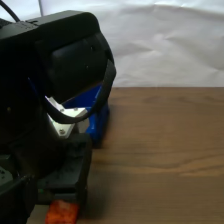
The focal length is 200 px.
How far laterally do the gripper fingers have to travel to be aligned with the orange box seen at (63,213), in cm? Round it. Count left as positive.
+8
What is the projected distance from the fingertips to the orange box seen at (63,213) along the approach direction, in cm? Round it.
8
